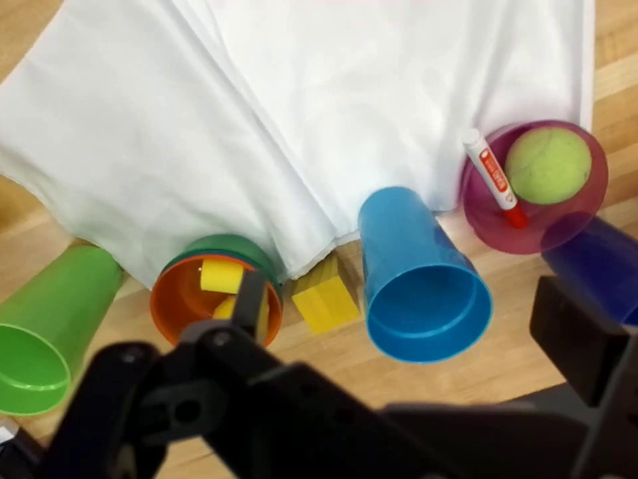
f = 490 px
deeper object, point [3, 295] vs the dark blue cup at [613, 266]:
point [3, 295]
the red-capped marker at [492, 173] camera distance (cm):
39.3
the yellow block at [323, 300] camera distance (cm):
46.0
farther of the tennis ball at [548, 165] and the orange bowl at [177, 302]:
orange bowl
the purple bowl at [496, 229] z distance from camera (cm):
44.9
